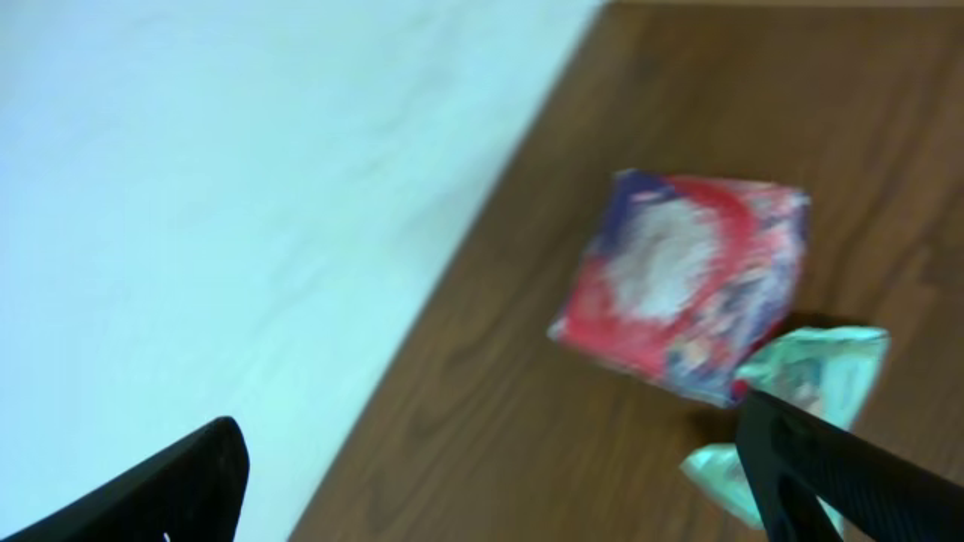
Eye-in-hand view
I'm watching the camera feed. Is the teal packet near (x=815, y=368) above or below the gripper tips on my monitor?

The teal packet near (x=815, y=368) appears above the gripper tips in the camera image.

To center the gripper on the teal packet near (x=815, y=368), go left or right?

That's right.

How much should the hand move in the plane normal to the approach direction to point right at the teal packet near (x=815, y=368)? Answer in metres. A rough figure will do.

Shift 0.18 m right and 0.09 m down.

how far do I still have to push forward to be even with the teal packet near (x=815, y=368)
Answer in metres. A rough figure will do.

Looks like 0.15 m.

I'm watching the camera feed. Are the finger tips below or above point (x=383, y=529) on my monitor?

In the shot, the finger tips are above point (x=383, y=529).

